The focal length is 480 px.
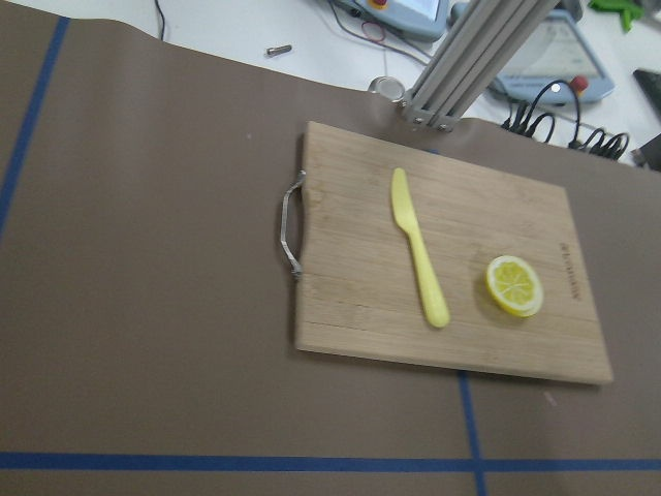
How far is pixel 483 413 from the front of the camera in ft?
1.440

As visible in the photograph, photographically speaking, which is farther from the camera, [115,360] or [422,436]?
[422,436]

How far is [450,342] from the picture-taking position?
0.441 m

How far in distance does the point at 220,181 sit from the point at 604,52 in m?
0.966

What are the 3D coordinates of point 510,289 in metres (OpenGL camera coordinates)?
(0.175, -0.038, -0.467)

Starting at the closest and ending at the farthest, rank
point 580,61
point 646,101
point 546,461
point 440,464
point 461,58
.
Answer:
1. point 440,464
2. point 546,461
3. point 461,58
4. point 580,61
5. point 646,101

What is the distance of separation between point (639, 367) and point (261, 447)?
1.392 ft

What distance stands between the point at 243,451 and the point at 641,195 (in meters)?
0.623

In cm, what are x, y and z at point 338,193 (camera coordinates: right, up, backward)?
(0.7, 5.6, -47.1)

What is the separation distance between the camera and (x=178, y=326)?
0.383 m

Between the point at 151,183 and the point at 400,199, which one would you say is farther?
the point at 400,199

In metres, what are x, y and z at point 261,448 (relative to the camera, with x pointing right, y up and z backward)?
(-0.053, -0.150, -0.365)

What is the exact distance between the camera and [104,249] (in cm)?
39.0

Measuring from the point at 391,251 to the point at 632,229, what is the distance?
1.218ft

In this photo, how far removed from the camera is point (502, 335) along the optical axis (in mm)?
464

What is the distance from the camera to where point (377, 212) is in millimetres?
477

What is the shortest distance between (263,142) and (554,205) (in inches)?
13.71

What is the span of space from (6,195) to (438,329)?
381 mm

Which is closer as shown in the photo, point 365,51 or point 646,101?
point 365,51

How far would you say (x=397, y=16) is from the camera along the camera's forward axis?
2.562 ft

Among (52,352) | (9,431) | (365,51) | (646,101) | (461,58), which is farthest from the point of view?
(646,101)

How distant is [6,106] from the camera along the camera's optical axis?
1.356ft

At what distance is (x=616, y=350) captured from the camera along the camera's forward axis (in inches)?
20.67
